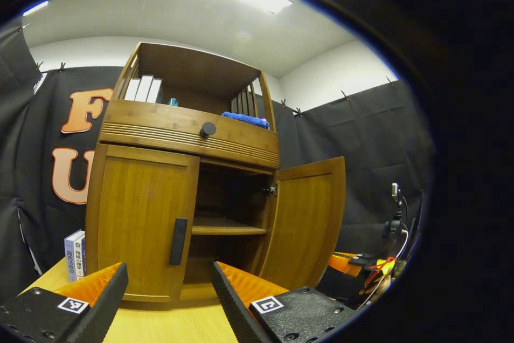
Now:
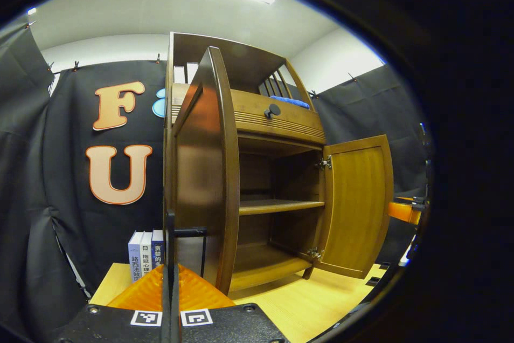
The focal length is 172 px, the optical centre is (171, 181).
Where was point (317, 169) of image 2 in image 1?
[264, 194]
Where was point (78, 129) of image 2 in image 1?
[50, 129]
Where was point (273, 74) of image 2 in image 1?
[246, 88]
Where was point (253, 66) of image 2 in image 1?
[224, 80]
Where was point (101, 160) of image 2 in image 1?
[64, 161]
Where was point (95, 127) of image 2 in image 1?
[63, 129]
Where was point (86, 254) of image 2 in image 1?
[46, 245]
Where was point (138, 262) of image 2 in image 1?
[72, 256]
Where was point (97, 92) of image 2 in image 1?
[72, 96]
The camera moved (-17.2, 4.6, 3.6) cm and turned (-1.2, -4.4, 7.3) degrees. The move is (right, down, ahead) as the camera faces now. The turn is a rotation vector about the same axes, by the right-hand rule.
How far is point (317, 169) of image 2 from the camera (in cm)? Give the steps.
Same point in image 1: (264, 194)
Lens distortion: too large to triangulate
Depth by eye ≈ 46.4 cm
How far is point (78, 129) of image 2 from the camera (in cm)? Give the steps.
Same point in image 1: (50, 129)
Lens distortion: too large to triangulate
Depth by eye ≈ 76.4 cm
